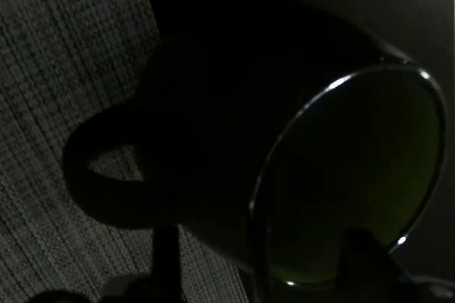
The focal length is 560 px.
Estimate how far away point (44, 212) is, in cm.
27.0
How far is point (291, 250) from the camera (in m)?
0.207
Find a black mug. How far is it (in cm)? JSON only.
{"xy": [280, 120], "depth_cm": 17.0}
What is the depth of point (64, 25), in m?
0.234
